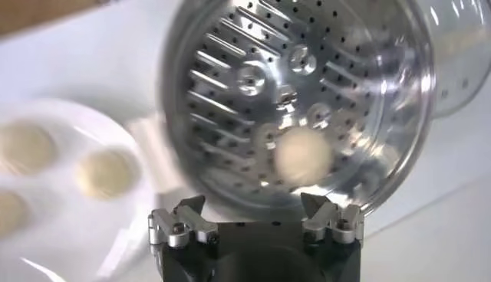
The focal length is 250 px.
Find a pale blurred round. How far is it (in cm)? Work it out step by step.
Pixel: (301, 155)
Endpoints: (301, 127), (305, 185)
Size in pixels = sqrt((305 - 301)^2 + (185 - 127)^2) = 58 px
True size: about 7.1 cm
Distance = focal length * true size / size in pixels = 250 * 7.1 / 58 = 30.6 cm
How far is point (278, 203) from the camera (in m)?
0.330
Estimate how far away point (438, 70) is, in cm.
51.7
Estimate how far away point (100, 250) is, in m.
0.441
